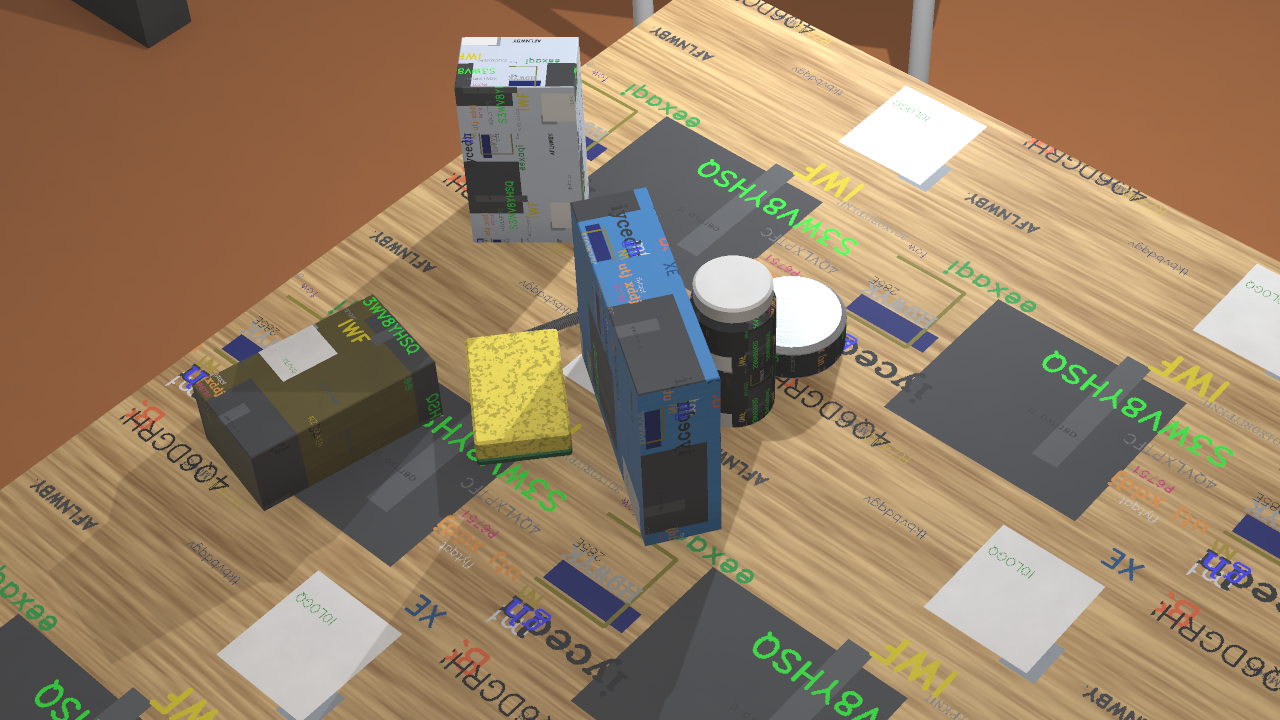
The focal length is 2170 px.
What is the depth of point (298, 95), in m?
3.052
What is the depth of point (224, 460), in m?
1.632
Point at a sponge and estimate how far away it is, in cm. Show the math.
Location: (518, 397)
Endpoints: (471, 402), (565, 391)
Span in pixels = √((565 − 471)² + (402 − 391)²) = 95 px
Real span ≈ 7.1 cm
Depth = focal length × real span ÷ span in pixels = 2170 × 7.1 ÷ 95 = 162.2 cm
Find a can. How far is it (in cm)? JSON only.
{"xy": [807, 327], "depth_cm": 166.1}
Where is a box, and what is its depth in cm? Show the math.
Location: (521, 136)
Endpoints: (461, 143), (584, 135)
Span in pixels = √((584 − 461)² + (143 − 135)²) = 123 px
Real span ≈ 9.8 cm
Depth = focal length × real span ÷ span in pixels = 2170 × 9.8 ÷ 123 = 172.9 cm
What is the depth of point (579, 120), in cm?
171.8
